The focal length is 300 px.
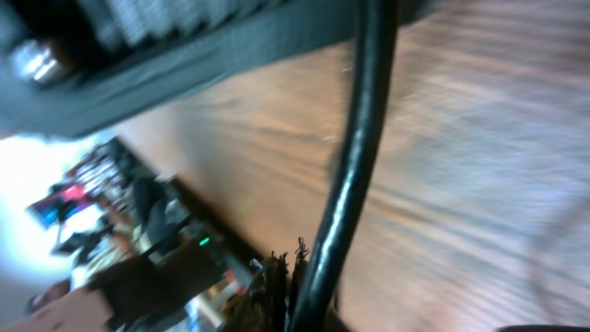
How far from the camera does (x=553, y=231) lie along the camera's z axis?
10.3 centimetres

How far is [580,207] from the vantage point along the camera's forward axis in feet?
0.31

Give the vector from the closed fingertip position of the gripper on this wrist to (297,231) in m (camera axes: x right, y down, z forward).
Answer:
(0.004, 0.022, 0.156)

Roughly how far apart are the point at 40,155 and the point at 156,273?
3444 mm

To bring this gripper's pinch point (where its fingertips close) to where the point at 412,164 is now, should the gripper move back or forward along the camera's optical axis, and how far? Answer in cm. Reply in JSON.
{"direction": "forward", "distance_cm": 3.8}

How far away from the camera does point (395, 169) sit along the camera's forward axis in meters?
0.14

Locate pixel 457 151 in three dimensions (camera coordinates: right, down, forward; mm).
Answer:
(63, -5, 114)

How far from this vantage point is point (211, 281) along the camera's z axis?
371 millimetres

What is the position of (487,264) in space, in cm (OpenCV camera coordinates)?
(8.5, 4.4, 13.0)

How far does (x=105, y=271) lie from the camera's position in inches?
12.56

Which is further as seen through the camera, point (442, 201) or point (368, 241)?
point (368, 241)

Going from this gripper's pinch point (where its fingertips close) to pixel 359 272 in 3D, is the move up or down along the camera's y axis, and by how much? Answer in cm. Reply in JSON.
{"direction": "down", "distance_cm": 4.1}

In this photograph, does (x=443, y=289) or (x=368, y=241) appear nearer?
(x=443, y=289)

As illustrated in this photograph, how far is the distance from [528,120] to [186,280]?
361mm

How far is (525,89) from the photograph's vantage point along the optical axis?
0.09 m

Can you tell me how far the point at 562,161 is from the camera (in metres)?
0.09

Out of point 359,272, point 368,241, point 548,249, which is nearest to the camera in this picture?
point 548,249

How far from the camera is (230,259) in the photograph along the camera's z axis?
0.36m

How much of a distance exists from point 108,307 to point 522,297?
336mm

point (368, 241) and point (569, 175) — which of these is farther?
point (368, 241)

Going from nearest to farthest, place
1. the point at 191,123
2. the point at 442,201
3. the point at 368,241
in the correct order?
the point at 442,201
the point at 368,241
the point at 191,123

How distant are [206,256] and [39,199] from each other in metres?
3.23

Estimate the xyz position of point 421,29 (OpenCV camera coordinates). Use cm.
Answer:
(4.4, -4.6, 10.2)

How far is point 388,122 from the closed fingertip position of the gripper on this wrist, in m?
0.08

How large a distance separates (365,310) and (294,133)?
152 mm

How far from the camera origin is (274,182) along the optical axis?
237 millimetres

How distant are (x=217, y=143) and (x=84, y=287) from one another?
0.20 meters
